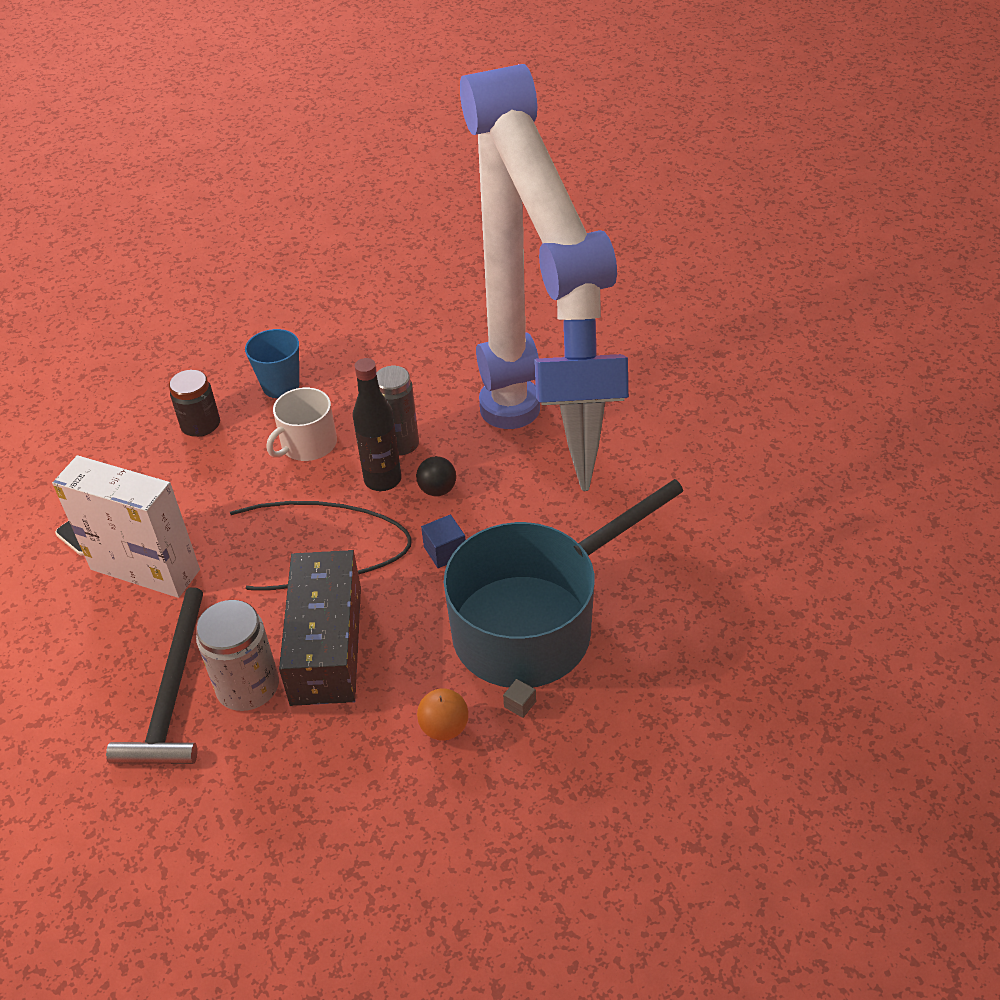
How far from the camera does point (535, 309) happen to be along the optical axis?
2162 millimetres

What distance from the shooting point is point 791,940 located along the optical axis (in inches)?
53.06

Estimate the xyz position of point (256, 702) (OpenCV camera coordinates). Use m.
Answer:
(-0.322, 0.268, 1.577)

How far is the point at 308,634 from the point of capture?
1.57 meters

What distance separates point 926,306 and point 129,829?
1.57 metres

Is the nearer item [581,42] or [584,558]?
[584,558]

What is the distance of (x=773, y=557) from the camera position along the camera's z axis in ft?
5.70

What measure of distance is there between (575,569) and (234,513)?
549 mm

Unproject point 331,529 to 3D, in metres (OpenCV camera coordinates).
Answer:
(-0.255, 0.045, 1.809)

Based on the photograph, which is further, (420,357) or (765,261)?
(765,261)

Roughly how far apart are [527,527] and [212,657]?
1.496ft

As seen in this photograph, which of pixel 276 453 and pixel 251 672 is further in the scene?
pixel 276 453

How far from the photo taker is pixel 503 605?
1690 mm

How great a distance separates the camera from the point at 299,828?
4.814 ft

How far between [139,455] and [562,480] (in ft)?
2.26

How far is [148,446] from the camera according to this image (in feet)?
6.40

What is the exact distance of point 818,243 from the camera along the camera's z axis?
2268mm

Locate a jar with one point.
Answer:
[194,403]
